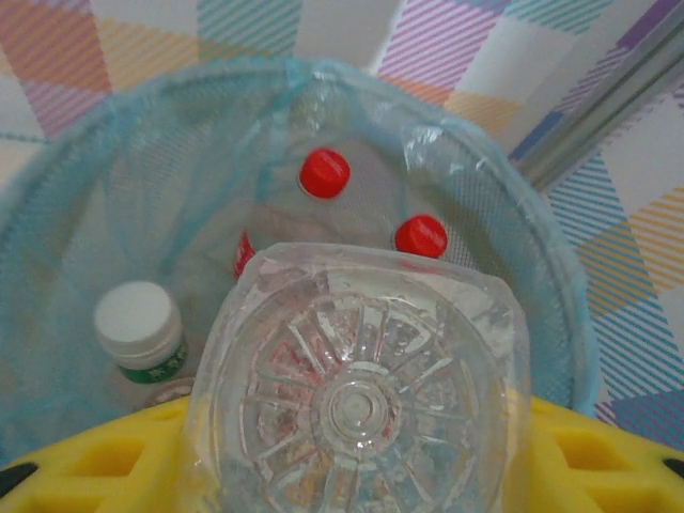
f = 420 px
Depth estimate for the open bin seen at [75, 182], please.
Roughly 186 mm.
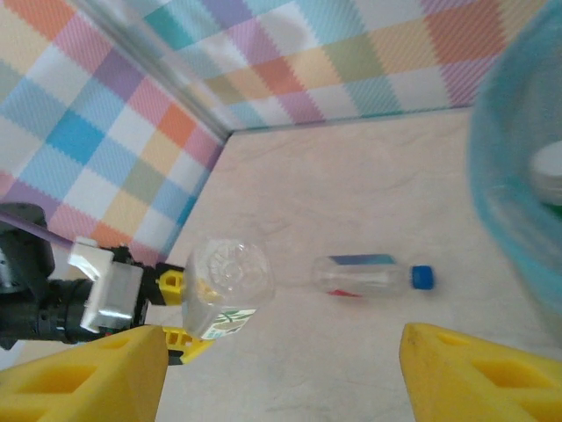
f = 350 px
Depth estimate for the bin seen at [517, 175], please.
Roughly 186 mm.
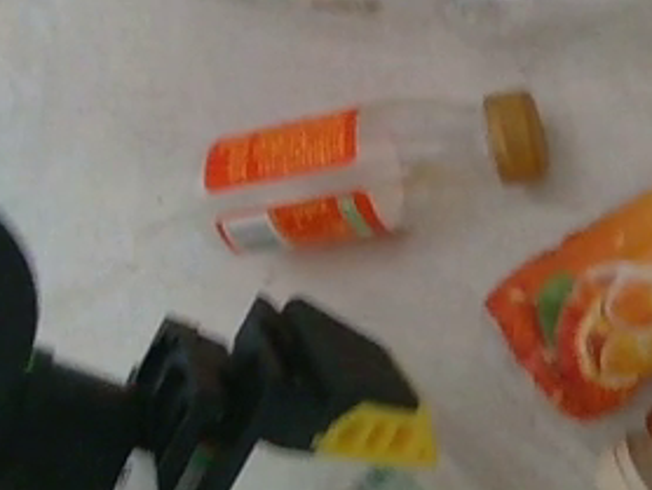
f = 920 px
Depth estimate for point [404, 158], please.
Roughly 399 mm.
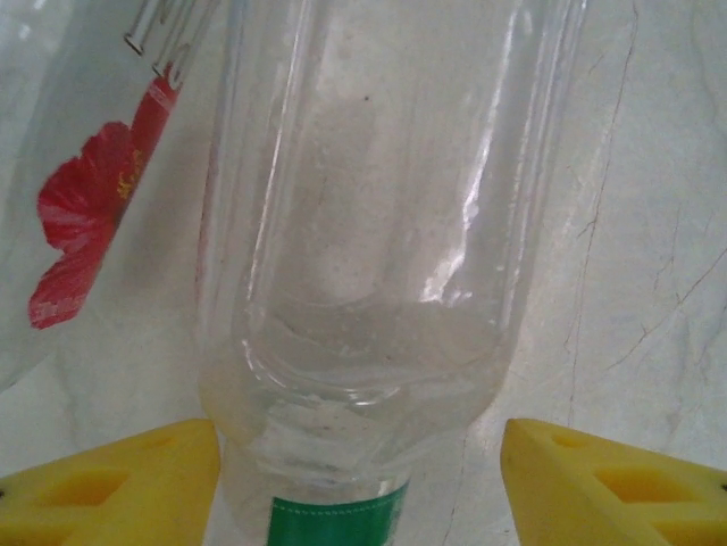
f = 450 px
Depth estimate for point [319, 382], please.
Roughly 118 mm.
